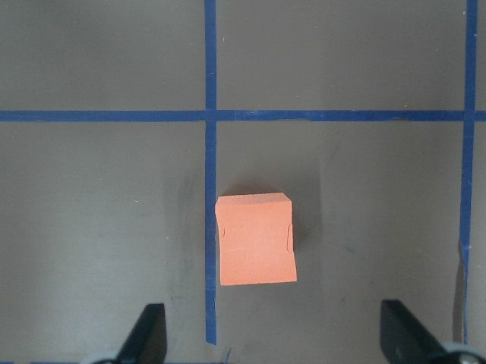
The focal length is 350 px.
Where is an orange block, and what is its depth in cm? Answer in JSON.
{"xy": [254, 221], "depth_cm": 26.7}
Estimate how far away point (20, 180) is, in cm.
32.0
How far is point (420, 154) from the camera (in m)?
0.321
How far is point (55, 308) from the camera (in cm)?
32.9
